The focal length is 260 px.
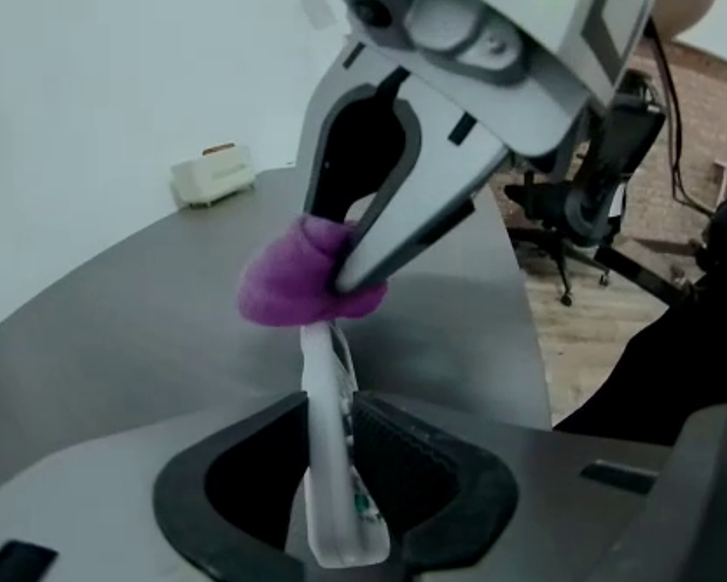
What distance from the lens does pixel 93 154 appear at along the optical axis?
361 millimetres

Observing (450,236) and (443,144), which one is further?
(450,236)

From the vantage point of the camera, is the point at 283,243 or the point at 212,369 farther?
the point at 212,369

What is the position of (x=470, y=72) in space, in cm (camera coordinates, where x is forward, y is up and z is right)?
(6.9, 7.0, 3.8)

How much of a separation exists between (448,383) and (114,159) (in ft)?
2.552

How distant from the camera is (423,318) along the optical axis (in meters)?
0.208

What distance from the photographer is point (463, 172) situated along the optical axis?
0.082 meters

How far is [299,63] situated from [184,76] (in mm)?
731

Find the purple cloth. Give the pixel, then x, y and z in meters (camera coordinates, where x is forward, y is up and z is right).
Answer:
(296,277), at (0.114, 0.006, -0.030)

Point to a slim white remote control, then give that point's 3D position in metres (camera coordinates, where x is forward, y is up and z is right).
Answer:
(325,427), at (0.104, -0.057, -0.014)

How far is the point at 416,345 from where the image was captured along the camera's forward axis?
18.8cm

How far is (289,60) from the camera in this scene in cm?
92.9

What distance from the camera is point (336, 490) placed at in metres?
0.091

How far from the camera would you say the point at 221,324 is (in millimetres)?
219

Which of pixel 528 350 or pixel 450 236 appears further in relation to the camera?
pixel 450 236

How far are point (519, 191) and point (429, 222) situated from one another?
143.4 centimetres

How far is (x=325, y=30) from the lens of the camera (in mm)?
1081

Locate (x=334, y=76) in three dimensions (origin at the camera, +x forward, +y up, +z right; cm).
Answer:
(10.2, 10.3, -1.1)
